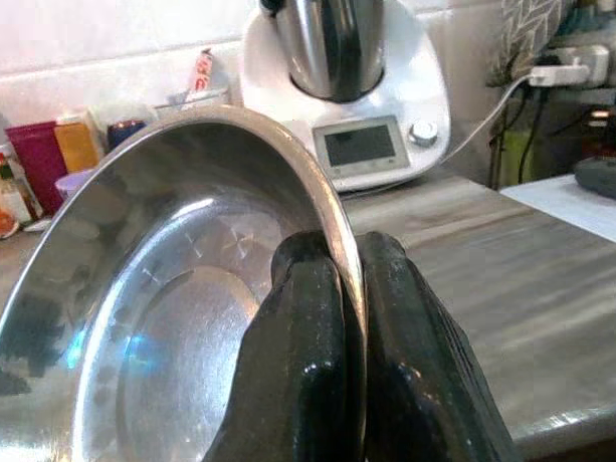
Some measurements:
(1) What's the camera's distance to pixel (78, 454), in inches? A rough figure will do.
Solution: Approximately 6 inches.
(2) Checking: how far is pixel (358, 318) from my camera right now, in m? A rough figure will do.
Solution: I'd say 0.07 meters.
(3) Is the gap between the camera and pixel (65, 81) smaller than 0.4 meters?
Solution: no
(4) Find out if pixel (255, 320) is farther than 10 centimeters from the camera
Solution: no
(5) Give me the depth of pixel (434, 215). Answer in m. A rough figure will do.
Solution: I'd say 0.45 meters.
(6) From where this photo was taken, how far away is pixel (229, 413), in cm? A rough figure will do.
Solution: Somewhere near 6 centimeters.
